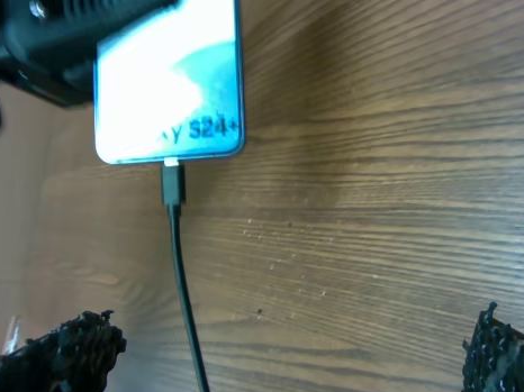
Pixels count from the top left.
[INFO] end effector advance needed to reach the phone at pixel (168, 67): 4.6in.
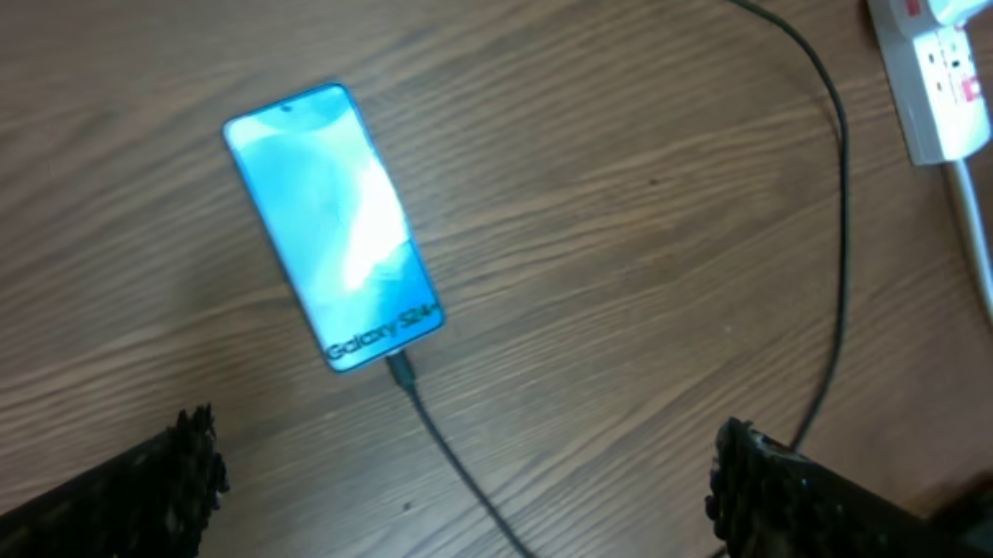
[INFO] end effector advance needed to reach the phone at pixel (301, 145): 9.1in.
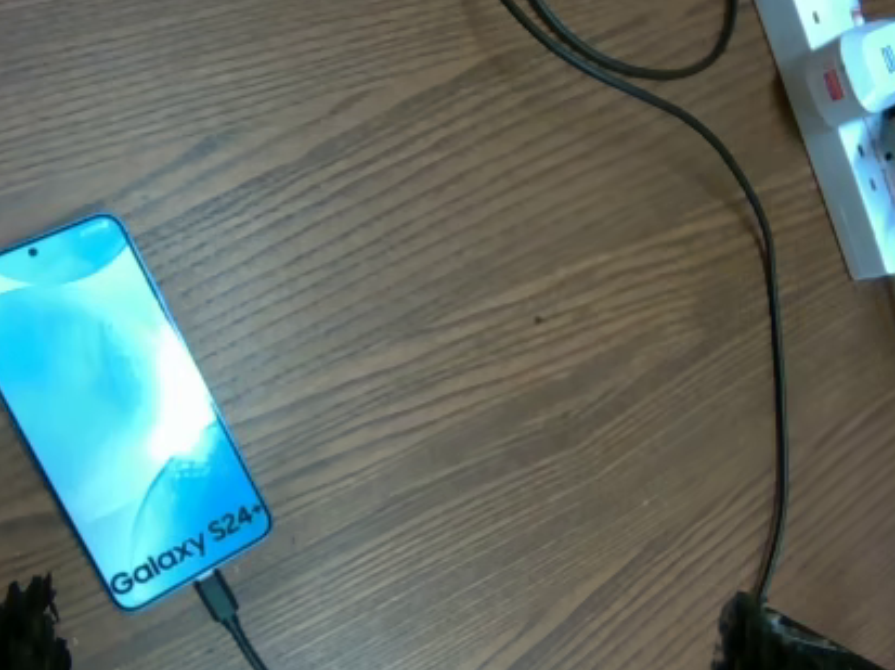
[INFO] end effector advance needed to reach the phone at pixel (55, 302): 8.0in.
